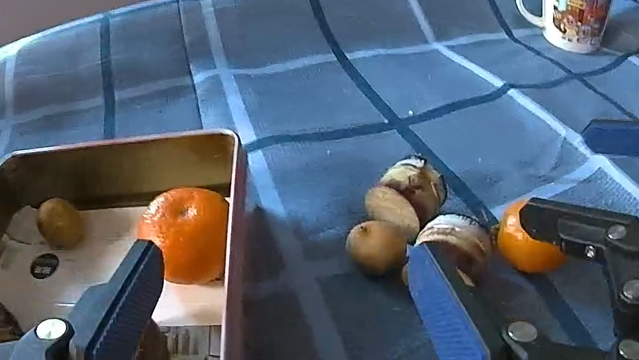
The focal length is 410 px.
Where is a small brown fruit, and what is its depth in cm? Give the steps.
Pixel: (374, 245)
Edge pixels: (351, 258), (403, 236)
Span in the image = √((403 − 351)² + (258 − 236)²) = 56 px
Real span ≈ 2.4 cm
Depth = focal length × real span ÷ span in the image = 410 × 2.4 ÷ 56 = 17.6 cm
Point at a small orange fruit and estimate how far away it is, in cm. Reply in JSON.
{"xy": [184, 221], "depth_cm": 16.9}
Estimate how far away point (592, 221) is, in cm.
11.4
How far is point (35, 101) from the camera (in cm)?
32.5
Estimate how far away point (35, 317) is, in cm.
16.4
